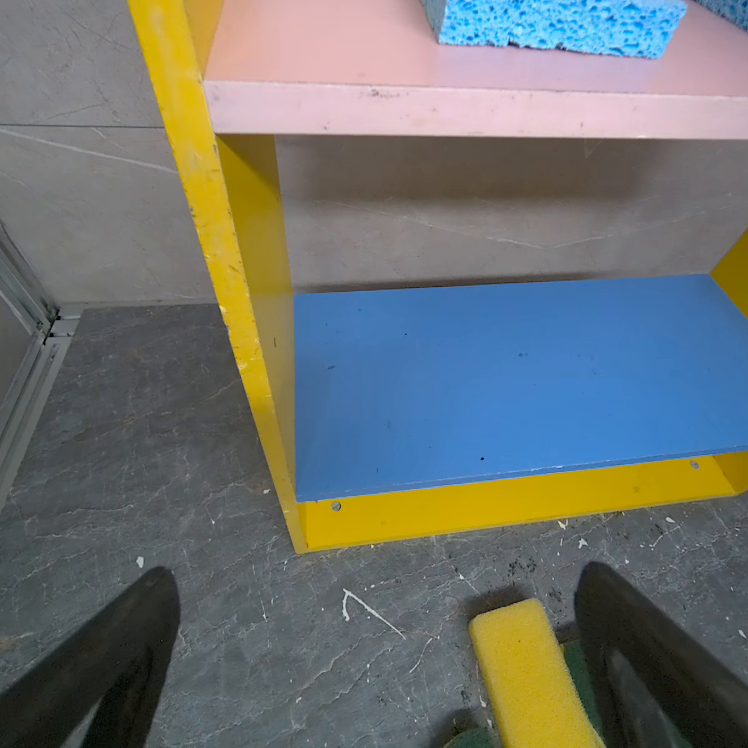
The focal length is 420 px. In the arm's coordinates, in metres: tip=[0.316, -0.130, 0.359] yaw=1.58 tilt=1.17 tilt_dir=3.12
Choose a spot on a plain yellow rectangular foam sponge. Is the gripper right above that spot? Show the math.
Plain yellow rectangular foam sponge: pixel (531, 689)
Where the gripper would land: (352, 701)
Gap right in the picture ≈ 0.149 m
Gap up in the picture ≈ 0.004 m
Picture right, in the arm's axes = (cos(yaw), sin(yaw)) = (cos(1.58), sin(1.58)) = (-0.009, 1.000)
Picture up, in the arm's axes = (-sin(yaw), cos(yaw)) = (-1.000, -0.009)
Move = gap right * picture right + gap up * picture up = 0.149 * (-0.009, 1.000) + 0.004 * (-1.000, -0.009) = (-0.005, 0.149) m
New position = tip + move = (0.316, -0.130) + (-0.005, 0.149) = (0.311, 0.019) m
Length of the move = sqrt((-0.005)^2 + 0.149^2) = 0.149 m
Lined up (within 0.02 m)? 0.149 >= 0.02, so no
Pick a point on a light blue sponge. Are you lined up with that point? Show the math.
Light blue sponge: pixel (606, 27)
Where the gripper would land: (352, 701)
Gap right in the picture ≈ 0.069 m
Gap up in the picture ≈ 0.132 m
Picture right, in the arm's axes = (cos(yaw), sin(yaw)) = (cos(1.58), sin(1.58)) = (-0.009, 1.000)
Picture up, in the arm's axes = (-sin(yaw), cos(yaw)) = (-1.000, -0.009)
Move = gap right * picture right + gap up * picture up = 0.069 * (-0.009, 1.000) + 0.132 * (-1.000, -0.009) = (-0.133, 0.068) m
New position = tip + move = (0.316, -0.130) + (-0.133, 0.068) = (0.183, -0.062) m
Length of the move = sqrt((-0.133)^2 + 0.068^2) = 0.149 m
Lined up (within 0.02 m)? 0.149 >= 0.02, so no
